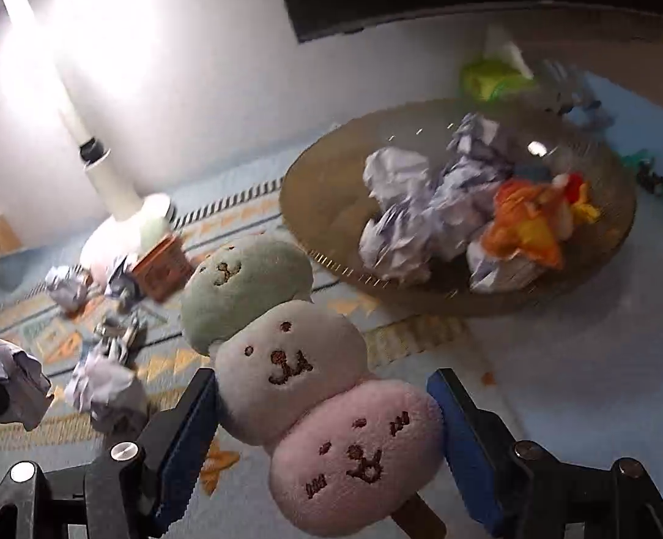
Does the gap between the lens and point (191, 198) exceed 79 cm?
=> no
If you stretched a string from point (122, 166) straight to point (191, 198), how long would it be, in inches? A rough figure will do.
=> 5 in
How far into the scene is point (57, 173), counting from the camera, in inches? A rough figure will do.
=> 19 in
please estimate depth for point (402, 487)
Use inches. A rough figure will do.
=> 3 in
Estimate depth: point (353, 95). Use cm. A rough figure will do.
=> 50 cm
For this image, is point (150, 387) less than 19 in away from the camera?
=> yes
